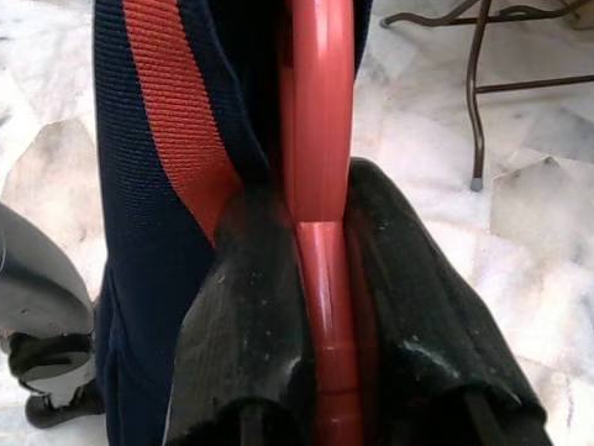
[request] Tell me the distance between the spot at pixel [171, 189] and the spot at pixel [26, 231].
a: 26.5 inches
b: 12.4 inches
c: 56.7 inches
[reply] b
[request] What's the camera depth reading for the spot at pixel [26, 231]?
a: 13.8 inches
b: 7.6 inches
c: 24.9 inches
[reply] a
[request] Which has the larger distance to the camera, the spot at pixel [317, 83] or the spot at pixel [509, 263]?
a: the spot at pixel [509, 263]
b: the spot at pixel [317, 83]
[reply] a
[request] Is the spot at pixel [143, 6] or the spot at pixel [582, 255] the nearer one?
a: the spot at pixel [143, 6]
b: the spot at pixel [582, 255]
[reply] a
